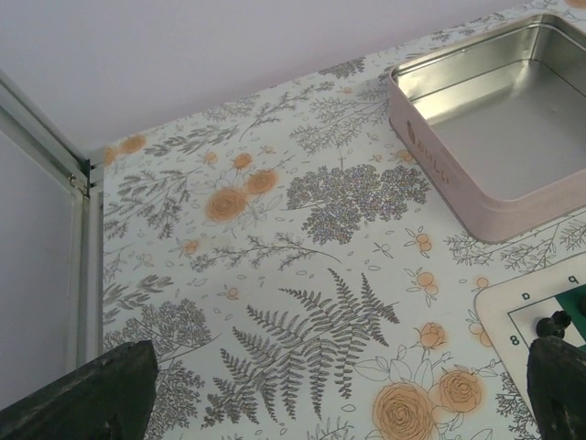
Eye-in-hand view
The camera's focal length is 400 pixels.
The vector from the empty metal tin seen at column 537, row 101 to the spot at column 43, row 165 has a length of 0.533 m.
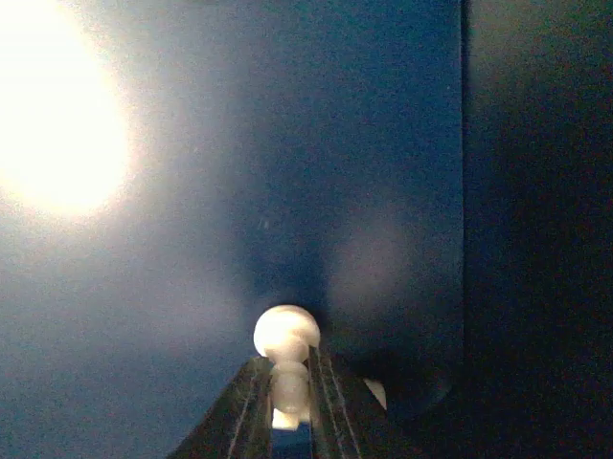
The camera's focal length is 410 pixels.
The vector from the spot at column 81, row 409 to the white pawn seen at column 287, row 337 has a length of 0.064 m.
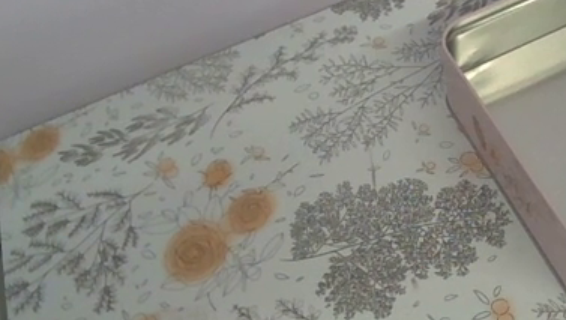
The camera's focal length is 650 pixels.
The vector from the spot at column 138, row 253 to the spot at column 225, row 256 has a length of 0.058 m.
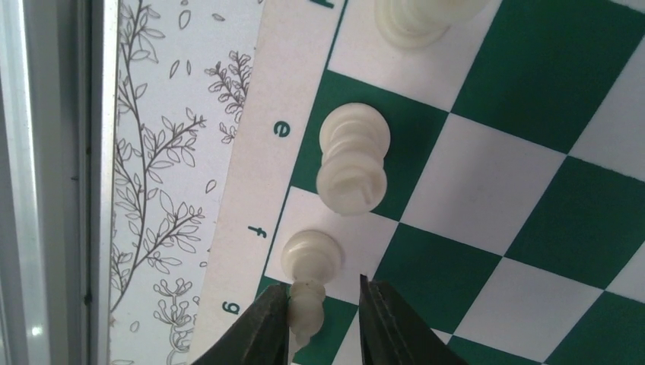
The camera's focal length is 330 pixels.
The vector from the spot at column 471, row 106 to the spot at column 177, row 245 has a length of 0.108 m.
